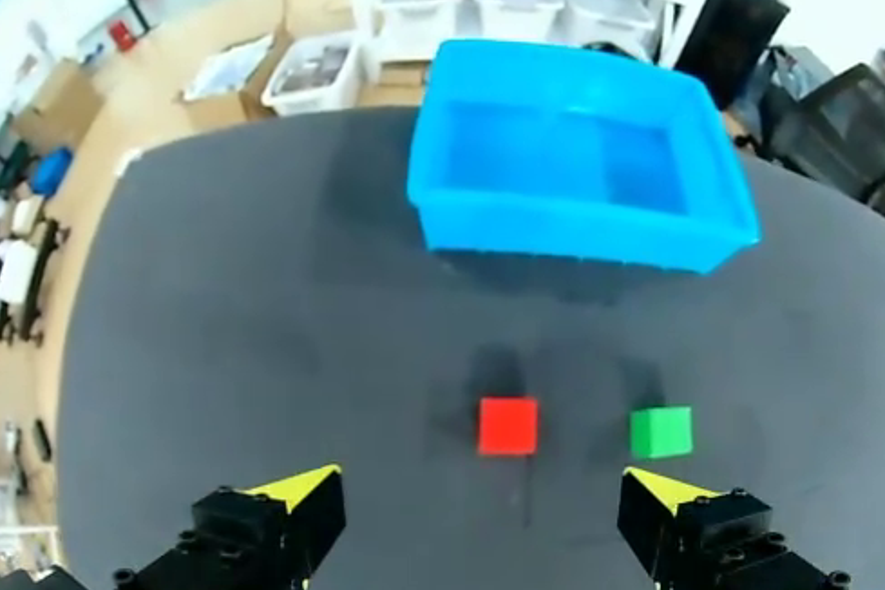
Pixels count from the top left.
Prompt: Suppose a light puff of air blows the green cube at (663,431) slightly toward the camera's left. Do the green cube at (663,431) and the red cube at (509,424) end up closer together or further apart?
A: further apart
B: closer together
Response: B

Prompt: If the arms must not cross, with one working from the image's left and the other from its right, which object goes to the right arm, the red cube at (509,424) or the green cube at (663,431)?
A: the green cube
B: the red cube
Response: A

